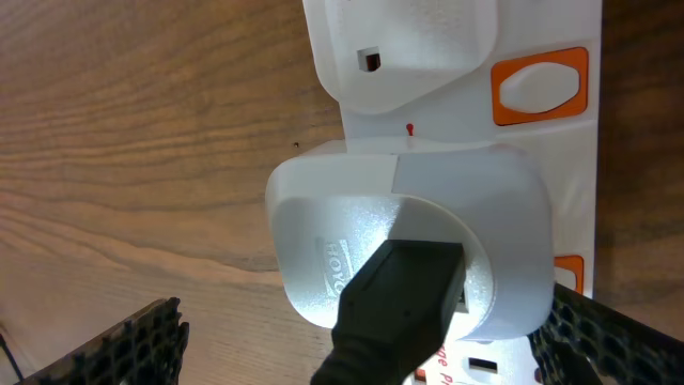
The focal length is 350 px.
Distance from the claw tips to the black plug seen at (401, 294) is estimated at 2 in.
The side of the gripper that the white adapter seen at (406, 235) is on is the right.
